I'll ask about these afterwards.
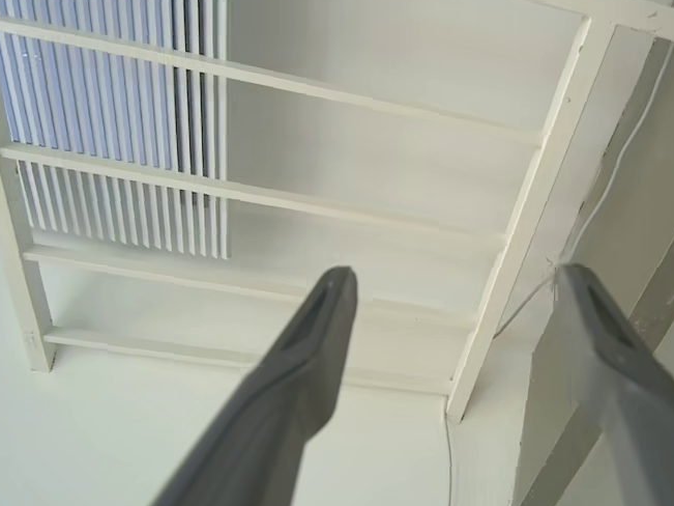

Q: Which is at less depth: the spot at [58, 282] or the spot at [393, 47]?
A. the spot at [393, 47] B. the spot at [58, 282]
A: A.
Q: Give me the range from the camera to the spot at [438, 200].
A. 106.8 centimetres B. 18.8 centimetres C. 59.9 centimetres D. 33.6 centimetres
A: A.
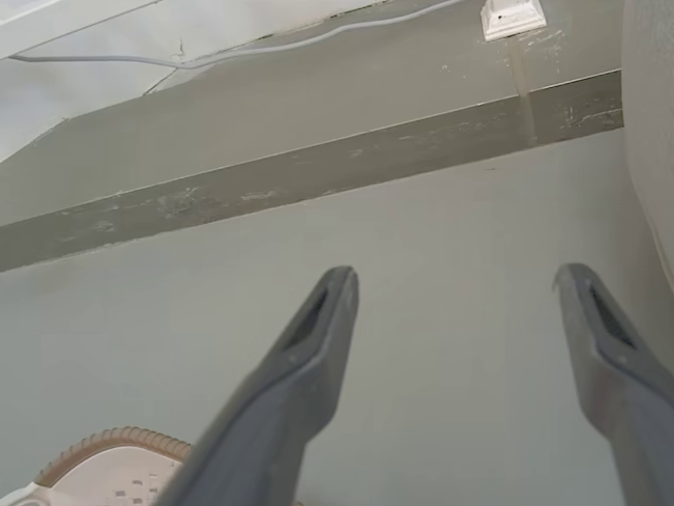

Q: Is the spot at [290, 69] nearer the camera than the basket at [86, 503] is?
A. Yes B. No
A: B.
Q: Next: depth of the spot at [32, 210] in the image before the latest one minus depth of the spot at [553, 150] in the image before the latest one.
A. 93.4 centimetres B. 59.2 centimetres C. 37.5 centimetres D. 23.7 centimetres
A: C.
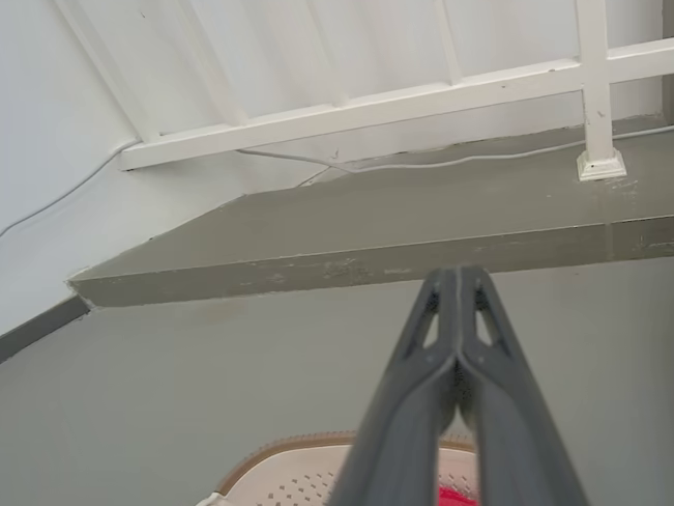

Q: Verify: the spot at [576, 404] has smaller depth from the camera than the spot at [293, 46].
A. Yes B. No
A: A.
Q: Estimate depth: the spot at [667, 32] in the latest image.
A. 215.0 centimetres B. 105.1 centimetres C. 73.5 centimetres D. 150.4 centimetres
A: C.
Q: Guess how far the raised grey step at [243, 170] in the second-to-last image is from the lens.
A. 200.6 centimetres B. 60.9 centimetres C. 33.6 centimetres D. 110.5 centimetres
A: B.
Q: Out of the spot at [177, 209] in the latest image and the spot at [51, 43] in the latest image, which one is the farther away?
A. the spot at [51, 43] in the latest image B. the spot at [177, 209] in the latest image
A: B.
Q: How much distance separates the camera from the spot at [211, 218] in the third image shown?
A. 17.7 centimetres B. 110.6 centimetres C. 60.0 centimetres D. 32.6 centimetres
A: B.
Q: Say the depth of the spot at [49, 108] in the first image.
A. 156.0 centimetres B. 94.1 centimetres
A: B.
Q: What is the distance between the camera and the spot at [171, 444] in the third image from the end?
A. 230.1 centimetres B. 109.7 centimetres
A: B.
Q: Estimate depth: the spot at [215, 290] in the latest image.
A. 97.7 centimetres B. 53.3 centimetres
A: A.
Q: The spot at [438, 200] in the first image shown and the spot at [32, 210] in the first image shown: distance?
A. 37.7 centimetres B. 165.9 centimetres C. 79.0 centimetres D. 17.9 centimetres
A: C.
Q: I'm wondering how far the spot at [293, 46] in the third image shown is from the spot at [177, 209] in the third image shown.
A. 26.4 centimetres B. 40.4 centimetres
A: B.
